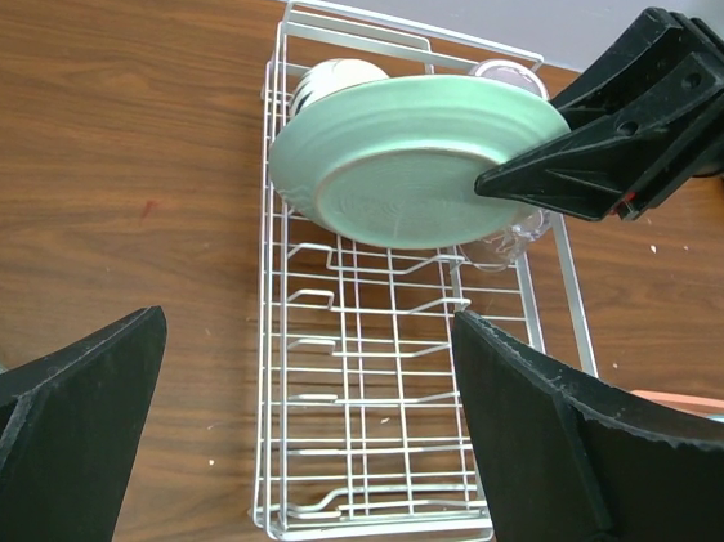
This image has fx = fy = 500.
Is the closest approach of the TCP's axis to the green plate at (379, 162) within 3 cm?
no
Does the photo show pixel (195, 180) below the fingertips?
no
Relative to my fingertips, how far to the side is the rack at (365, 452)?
right 3.5 cm
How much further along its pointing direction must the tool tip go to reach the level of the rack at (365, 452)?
6.5 cm
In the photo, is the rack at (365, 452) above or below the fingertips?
below
